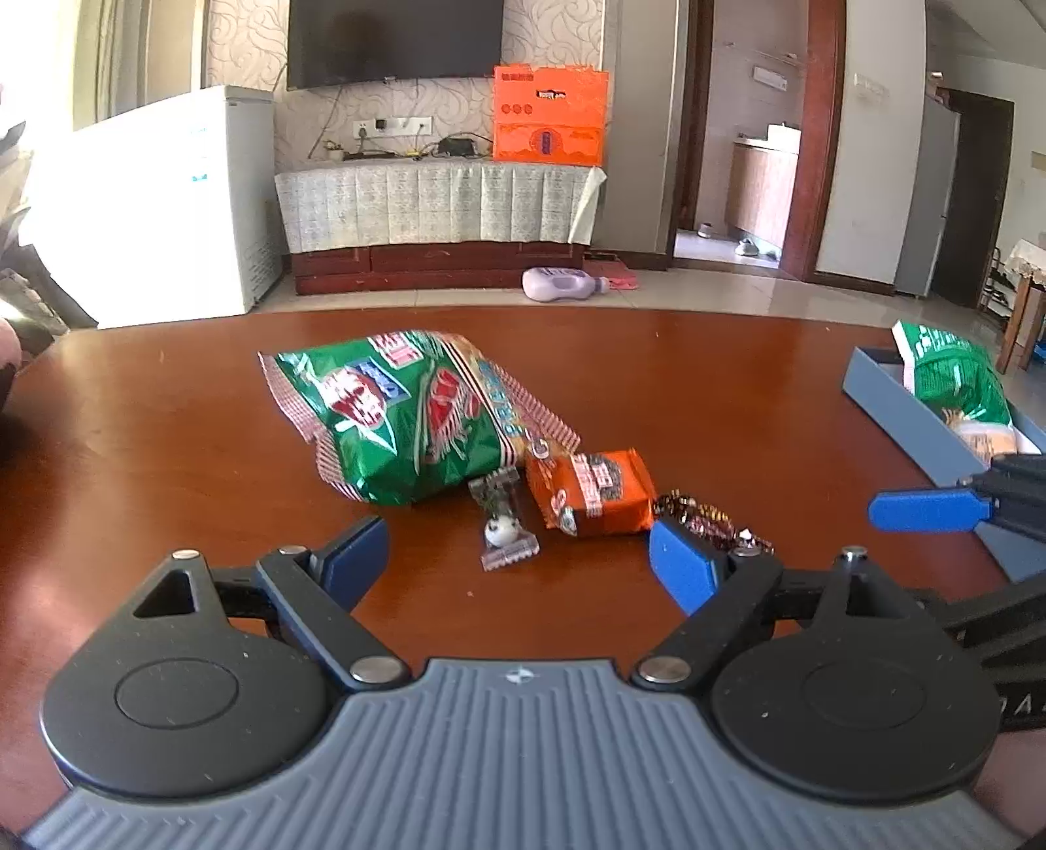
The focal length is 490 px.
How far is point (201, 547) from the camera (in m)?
0.187
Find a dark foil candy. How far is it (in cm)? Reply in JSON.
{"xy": [705, 517], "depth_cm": 20.6}
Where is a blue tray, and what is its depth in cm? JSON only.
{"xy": [916, 425], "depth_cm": 26.1}
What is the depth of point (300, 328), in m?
0.390
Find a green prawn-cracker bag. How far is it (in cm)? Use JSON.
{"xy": [405, 418], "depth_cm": 19.9}
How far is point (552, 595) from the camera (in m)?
0.186
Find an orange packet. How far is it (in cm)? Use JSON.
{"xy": [591, 491], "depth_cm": 20.9}
